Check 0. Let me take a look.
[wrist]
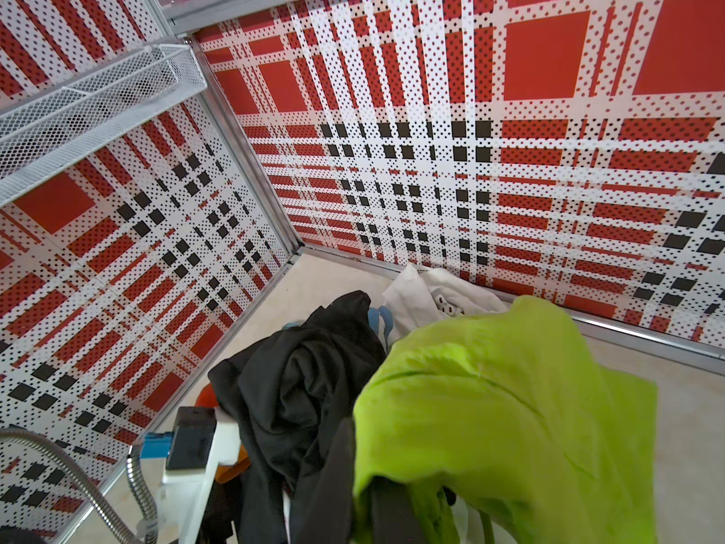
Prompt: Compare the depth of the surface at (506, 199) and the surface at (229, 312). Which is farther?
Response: The surface at (229, 312).

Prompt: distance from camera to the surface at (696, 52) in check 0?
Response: 0.246 m.

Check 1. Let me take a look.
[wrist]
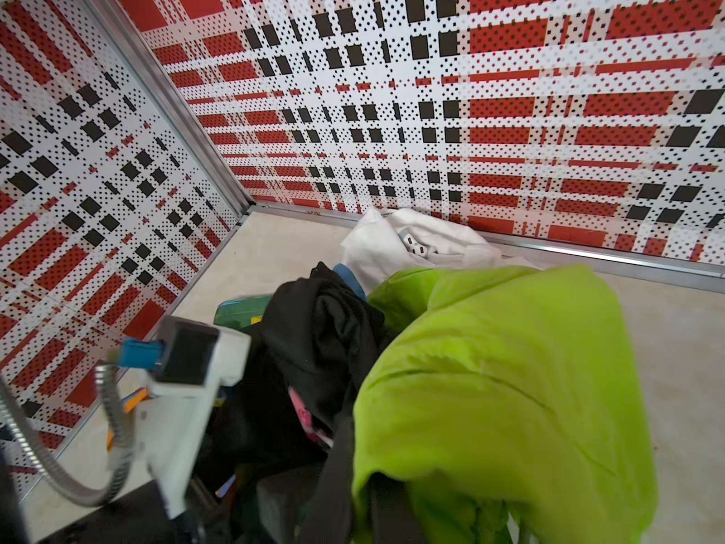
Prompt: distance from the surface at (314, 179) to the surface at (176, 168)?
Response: 0.263 m.

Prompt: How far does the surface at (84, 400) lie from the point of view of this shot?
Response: 0.519 m.

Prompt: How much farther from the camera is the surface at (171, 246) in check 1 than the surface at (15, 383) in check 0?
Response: 0.155 m.

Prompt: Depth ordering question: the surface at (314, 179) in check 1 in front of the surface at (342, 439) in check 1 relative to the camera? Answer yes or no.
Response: No.

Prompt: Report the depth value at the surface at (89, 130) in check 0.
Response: 0.392 m.

